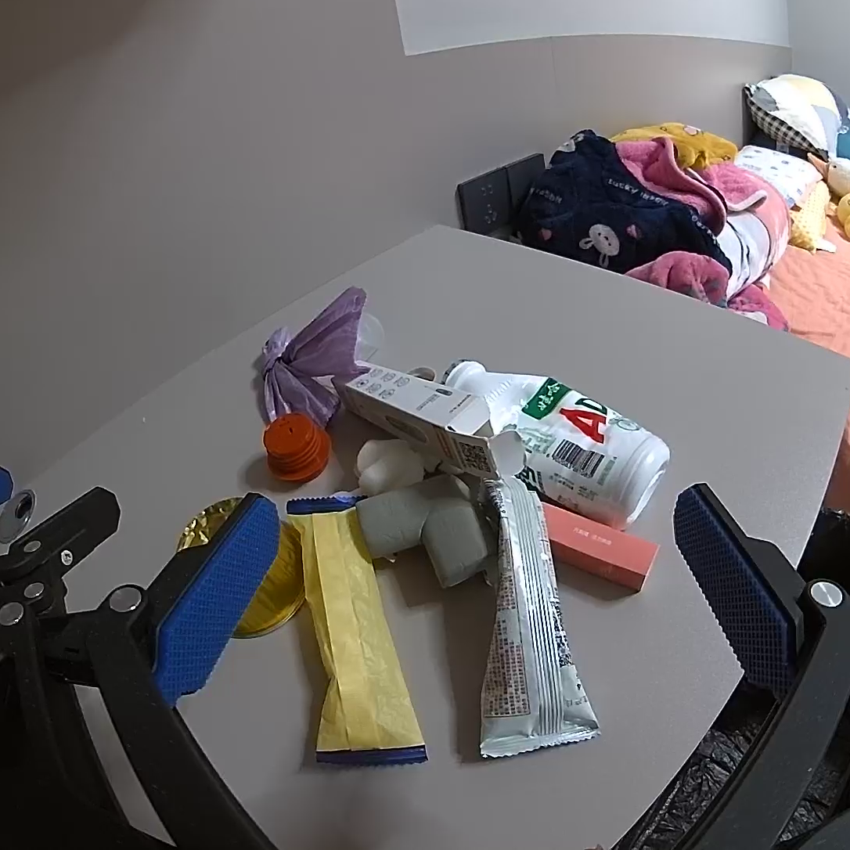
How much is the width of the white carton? 1.4 inches
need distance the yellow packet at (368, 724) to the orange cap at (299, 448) 6.5 inches
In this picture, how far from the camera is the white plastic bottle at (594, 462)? 9.0 inches
